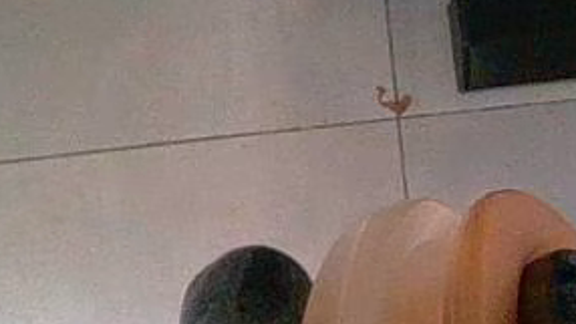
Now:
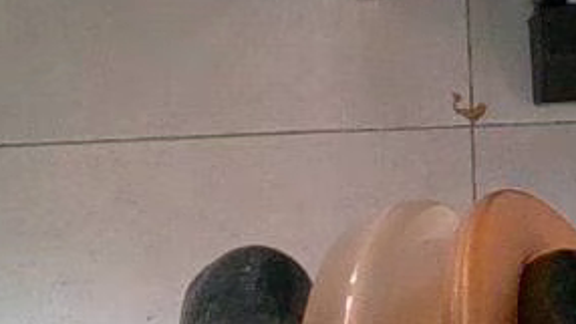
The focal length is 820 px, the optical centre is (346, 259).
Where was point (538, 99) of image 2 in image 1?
[462, 87]
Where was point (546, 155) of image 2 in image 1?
[476, 143]
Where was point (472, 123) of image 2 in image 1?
[398, 116]
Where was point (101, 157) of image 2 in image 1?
[25, 176]
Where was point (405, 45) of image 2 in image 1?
[326, 40]
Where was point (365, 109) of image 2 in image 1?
[290, 109]
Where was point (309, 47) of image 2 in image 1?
[228, 49]
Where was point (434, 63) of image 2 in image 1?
[356, 57]
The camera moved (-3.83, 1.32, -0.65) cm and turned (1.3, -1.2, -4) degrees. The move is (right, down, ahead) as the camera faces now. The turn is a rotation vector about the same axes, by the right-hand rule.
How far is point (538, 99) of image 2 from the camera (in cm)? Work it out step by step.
Same point in image 1: (462, 87)
Lens distortion: small
Corrected for the turn = (462, 87) rotated by (-1.3, 1.2, 4) degrees = (490, 115)
Parallax in x = 490 - 538 = -48 px
Pixels from centre = 490 - 346 = 144 px
Depth = (focal length · move right - pixels from centre · move ahead) / parallax = (820 · (-3.83) - 144 · (-0.65)) / (-48) = (-3140.6 - (-93.6)) / (-48) = -3047 / (-48) = 63.5 cm
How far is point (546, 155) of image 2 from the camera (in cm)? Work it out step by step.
Same point in image 1: (476, 143)
Lens distortion: small
Corrected for the turn = (476, 143) rotated by (-1.3, 1.2, 4) degrees = (500, 171)
Parallax in x = 500 - 546 = -46 px
Pixels from centre = 500 - 346 = 154 px
Depth = (focal length · move right - pixels from centre · move ahead) / parallax = (820 · (-3.83) - 154 · (-0.65)) / (-46) = (-3140.6 - (-100.1)) / (-46) = -3040.5 / (-46) = 66.1 cm
